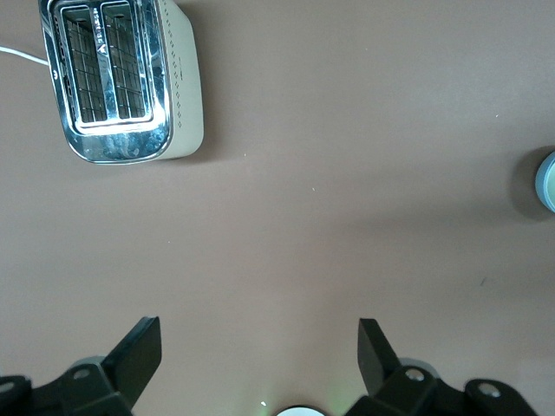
How far does the camera sit from the table located at (257, 346)?
27.3in

What depth does the camera see the point at (488, 230) at?
24.6in

I'm wondering how far the point at (388, 237) is from the point at (380, 76).
11.4in

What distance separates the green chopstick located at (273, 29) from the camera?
I can't spot any green chopstick.

